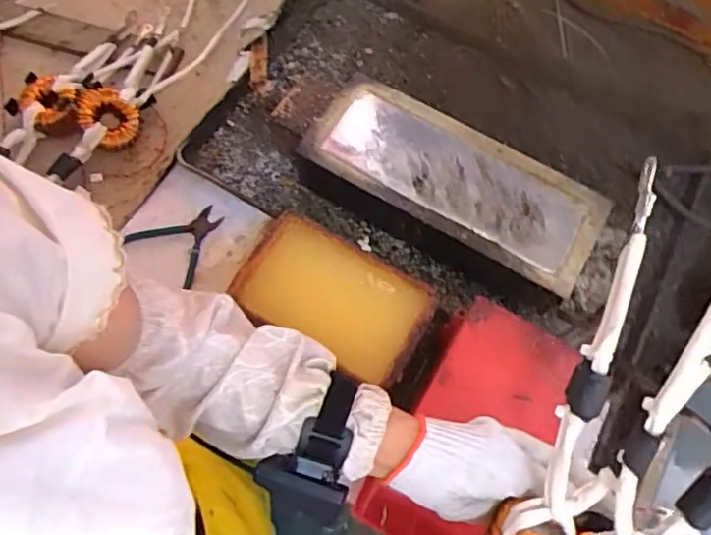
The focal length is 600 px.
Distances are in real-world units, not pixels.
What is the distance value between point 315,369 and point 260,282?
233 millimetres

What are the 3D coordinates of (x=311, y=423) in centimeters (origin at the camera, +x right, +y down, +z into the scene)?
(-3.1, 11.0, 42.5)

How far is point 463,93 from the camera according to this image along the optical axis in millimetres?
848

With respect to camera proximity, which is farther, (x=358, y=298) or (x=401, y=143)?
(x=401, y=143)

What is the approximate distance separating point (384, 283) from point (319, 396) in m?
0.24

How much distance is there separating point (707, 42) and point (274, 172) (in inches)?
26.78

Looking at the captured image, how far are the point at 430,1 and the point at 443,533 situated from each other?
0.79 metres

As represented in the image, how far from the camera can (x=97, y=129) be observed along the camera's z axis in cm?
76.3

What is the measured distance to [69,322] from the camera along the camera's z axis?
0.29 m

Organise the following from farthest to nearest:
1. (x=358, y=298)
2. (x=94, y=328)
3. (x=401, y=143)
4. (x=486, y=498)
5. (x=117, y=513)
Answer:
(x=401, y=143)
(x=358, y=298)
(x=486, y=498)
(x=94, y=328)
(x=117, y=513)

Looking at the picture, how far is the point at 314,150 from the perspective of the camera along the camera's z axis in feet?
2.27

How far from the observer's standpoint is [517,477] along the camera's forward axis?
409mm

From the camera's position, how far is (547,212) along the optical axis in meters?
0.68

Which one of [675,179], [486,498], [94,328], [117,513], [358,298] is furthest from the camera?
[675,179]

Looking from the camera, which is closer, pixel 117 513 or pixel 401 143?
pixel 117 513

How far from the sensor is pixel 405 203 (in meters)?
0.68

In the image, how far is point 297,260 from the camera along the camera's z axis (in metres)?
0.66

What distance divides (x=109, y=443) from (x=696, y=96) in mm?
920

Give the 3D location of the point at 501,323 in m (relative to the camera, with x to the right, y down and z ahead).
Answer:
(0.143, 0.055, 0.590)

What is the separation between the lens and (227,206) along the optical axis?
2.441 feet

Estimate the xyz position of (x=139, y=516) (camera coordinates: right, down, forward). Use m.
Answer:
(-0.099, 0.114, 0.275)

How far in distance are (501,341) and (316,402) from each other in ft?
0.77

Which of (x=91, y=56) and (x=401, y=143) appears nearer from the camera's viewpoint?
(x=401, y=143)
